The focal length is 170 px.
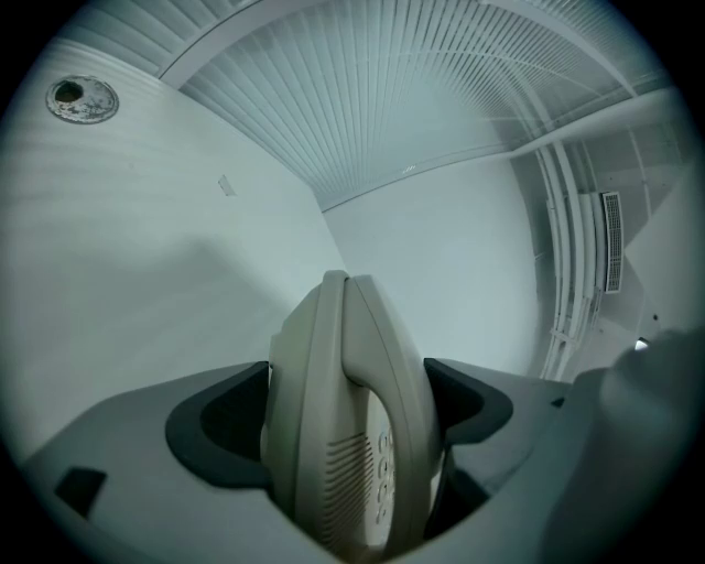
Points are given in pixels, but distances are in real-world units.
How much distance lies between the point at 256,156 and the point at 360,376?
394mm

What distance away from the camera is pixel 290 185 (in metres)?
0.397

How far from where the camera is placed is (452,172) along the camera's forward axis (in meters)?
0.995

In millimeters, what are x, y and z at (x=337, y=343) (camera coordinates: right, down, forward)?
(-9, 36, 95)

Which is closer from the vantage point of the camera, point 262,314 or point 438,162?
point 262,314

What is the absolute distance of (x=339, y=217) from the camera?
1098 millimetres

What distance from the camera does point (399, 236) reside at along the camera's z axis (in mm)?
1131

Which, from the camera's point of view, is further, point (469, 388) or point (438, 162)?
point (438, 162)

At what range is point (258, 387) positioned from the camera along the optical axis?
8.6cm

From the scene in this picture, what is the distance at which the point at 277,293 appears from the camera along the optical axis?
0.201 meters

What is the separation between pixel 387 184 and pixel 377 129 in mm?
657

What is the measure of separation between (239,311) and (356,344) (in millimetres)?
114

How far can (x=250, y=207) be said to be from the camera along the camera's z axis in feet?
0.663

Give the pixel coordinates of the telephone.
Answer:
[347,420]

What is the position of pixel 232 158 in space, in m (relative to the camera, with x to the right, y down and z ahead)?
(-0.181, -0.186, 0.183)

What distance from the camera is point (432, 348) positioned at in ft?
4.547

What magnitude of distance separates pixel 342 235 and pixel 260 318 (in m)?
1.044

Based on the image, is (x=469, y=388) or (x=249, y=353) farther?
(x=249, y=353)
